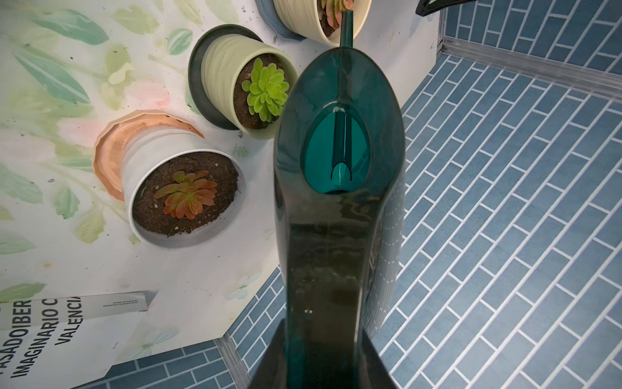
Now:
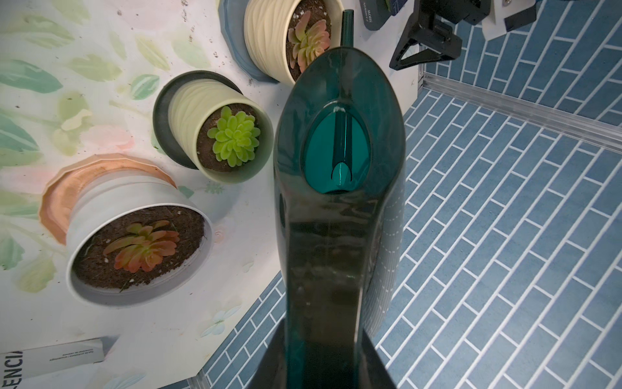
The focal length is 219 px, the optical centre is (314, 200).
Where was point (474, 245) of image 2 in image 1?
[492, 211]
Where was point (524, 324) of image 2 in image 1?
[541, 284]
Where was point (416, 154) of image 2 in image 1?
[433, 123]
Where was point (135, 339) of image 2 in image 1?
[170, 296]
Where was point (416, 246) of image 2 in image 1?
[433, 214]
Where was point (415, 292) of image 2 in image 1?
[431, 257]
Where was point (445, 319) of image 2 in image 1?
[461, 281]
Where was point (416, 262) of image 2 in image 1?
[433, 229]
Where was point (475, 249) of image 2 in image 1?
[493, 215]
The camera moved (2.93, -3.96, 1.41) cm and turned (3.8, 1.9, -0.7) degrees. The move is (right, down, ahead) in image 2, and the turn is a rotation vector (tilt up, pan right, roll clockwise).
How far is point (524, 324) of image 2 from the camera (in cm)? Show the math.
In image 1: (541, 284)
Lens distortion: small, but non-square pixels can throw off triangulation
Depth ≈ 48.2 cm
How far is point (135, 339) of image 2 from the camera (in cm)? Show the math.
In image 1: (170, 296)
Lens distortion: small, but non-square pixels can throw off triangulation
Depth ≈ 44.5 cm
